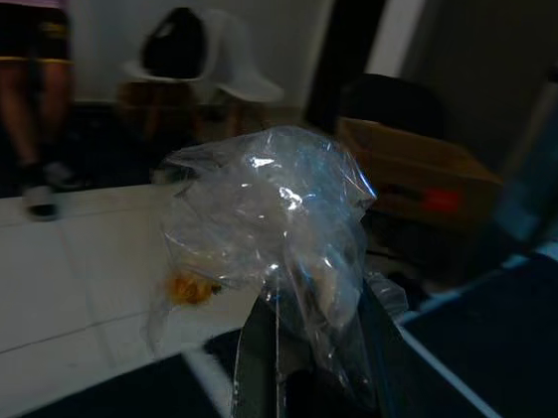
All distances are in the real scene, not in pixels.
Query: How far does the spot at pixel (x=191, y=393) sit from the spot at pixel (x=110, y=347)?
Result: 25 centimeters.
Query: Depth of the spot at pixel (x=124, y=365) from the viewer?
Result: 104 centimeters.
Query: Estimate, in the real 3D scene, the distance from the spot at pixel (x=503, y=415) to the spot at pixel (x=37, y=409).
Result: 118 centimeters.
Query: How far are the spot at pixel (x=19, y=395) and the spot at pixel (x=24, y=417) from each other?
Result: 6 centimeters.
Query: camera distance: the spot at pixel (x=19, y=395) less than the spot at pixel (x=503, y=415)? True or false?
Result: True.
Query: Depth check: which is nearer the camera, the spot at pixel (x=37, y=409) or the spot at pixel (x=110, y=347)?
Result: The spot at pixel (x=37, y=409).
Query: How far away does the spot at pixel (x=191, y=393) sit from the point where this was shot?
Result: 101 centimeters.
